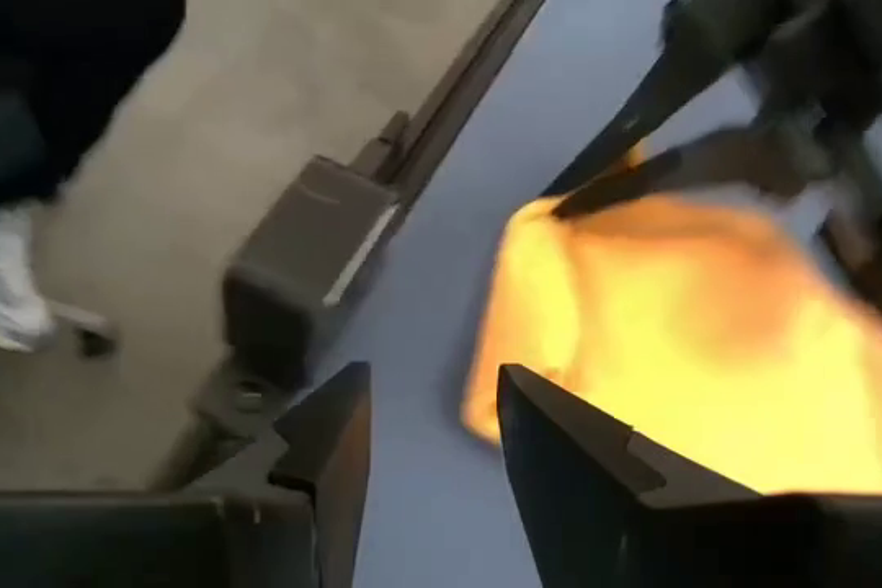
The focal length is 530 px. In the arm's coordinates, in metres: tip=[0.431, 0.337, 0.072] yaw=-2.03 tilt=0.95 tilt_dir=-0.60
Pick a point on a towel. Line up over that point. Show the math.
Towel: at (673, 311)
Going straight down, the gripper lands at: (381, 462)
Error right in the image: about 0.114 m
Error up in the image: about 0.063 m
Image right, in the arm's axes = (cos(yaw), sin(yaw)) = (cos(-2.03), sin(-2.03)) = (-0.443, -0.896)
Image up, in the arm's axes = (-sin(yaw), cos(yaw)) = (0.896, -0.443)
Move = error right * image right + error up * image up = 0.114 * (-0.443, -0.896) + 0.063 * (0.896, -0.443) = (0.006, -0.130) m
Target = tip + move = (0.431, 0.337) + (0.006, -0.130) = (0.437, 0.207) m
Distance to move = sqrt(0.006^2 + (-0.130)^2) = 0.130 m
Lined up to begin with (within 0.02 m)? 0.130 >= 0.02, so no
